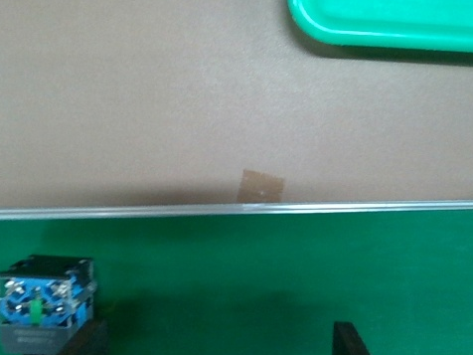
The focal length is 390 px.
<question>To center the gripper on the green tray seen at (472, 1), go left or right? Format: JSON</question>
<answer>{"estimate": "right"}</answer>
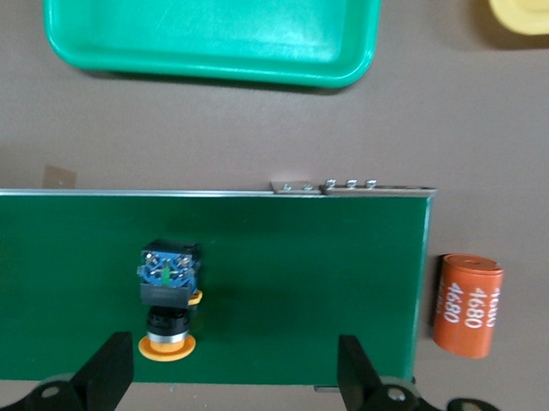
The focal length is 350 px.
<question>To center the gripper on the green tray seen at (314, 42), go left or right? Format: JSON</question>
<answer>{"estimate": "right"}</answer>
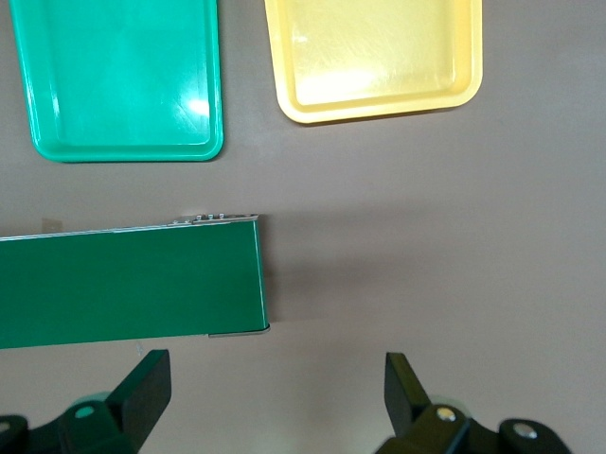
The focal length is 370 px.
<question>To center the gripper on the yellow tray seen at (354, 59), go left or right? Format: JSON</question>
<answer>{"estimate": "right"}</answer>
